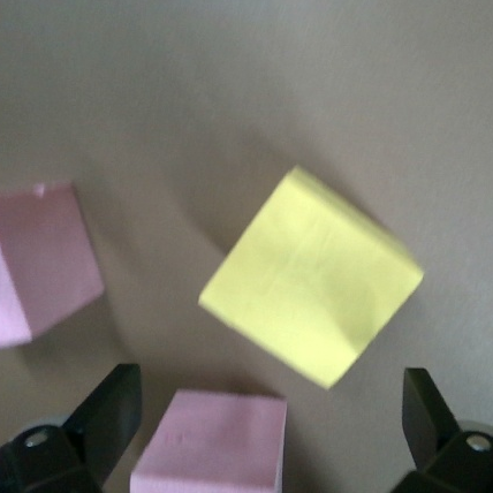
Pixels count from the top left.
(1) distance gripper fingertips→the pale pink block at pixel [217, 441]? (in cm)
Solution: 6.4 cm
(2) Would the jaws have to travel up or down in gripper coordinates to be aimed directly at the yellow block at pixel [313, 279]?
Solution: up
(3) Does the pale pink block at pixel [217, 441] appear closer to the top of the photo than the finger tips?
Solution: no
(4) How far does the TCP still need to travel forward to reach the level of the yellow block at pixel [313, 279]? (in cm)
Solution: 0.5 cm
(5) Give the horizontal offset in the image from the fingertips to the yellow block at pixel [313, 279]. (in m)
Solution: 0.015 m right
